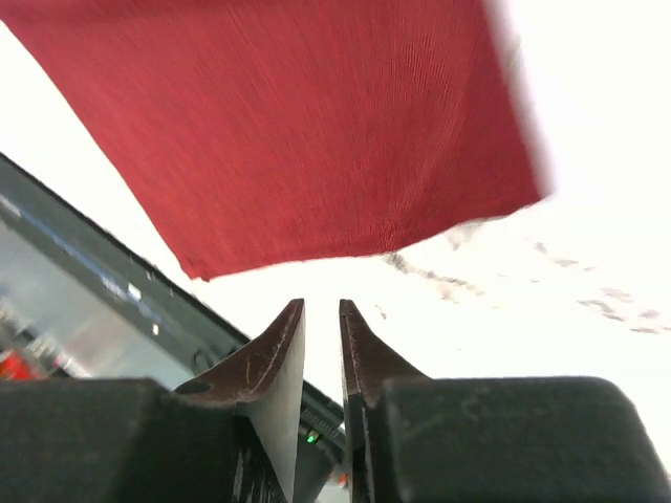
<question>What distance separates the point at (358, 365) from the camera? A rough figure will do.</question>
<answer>9 centimetres</answer>
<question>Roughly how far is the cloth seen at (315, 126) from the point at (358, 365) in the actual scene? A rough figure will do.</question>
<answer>12 centimetres</answer>
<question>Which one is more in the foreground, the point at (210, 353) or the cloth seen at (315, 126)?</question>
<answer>the cloth seen at (315, 126)</answer>
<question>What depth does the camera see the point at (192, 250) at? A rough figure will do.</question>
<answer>29 centimetres</answer>
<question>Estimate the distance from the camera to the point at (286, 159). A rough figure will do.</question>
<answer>20 centimetres</answer>
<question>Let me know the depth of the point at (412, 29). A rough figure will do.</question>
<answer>13 centimetres</answer>
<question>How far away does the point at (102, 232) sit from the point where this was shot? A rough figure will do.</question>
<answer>36 centimetres</answer>
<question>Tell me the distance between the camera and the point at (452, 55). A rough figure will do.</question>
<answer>13 centimetres</answer>
